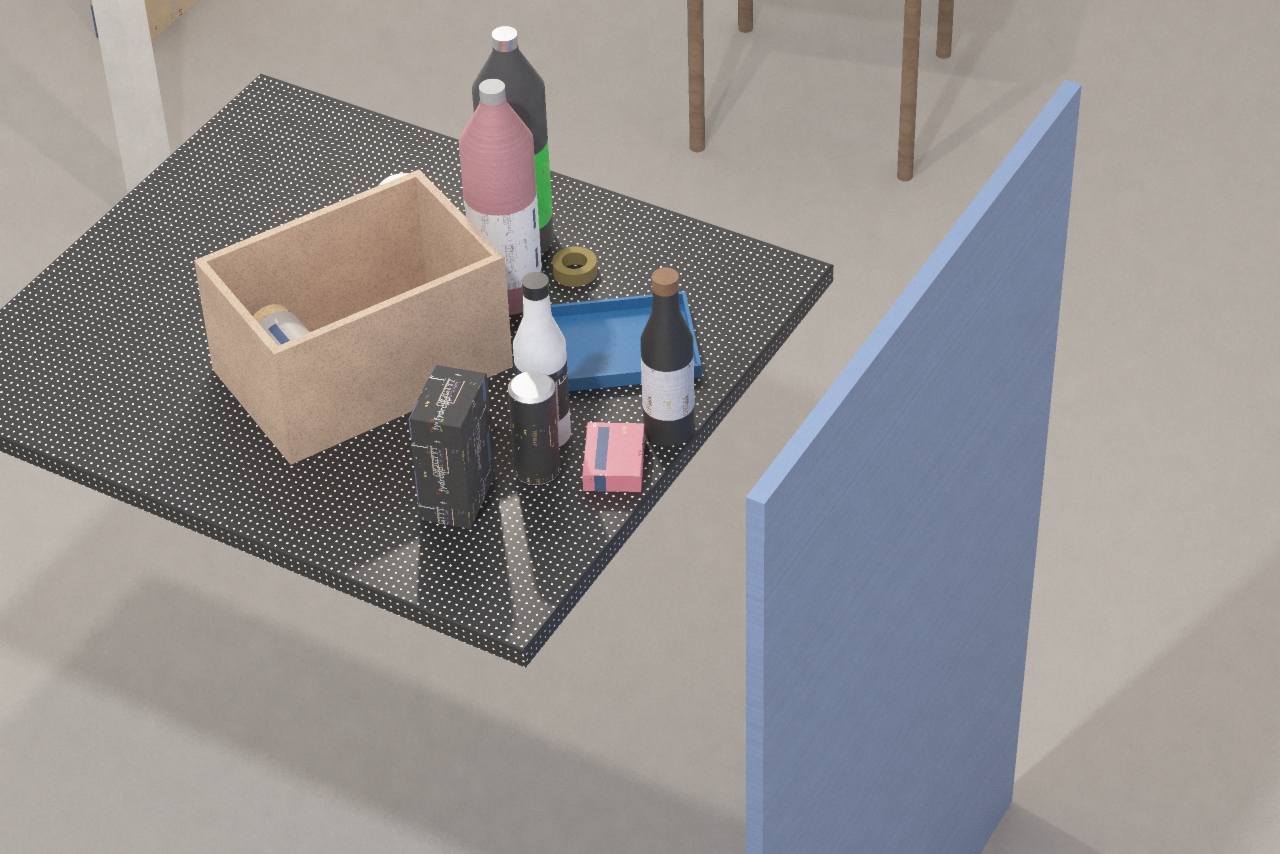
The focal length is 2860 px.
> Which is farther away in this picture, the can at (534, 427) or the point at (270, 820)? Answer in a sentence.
It's the point at (270, 820).
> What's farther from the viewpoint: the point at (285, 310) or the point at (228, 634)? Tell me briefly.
The point at (228, 634), by depth.
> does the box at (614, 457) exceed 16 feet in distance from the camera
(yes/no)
No.
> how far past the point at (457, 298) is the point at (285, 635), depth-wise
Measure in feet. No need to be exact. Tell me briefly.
Something like 3 feet.
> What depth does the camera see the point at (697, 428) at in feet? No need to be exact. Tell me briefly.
Maybe 11 feet.
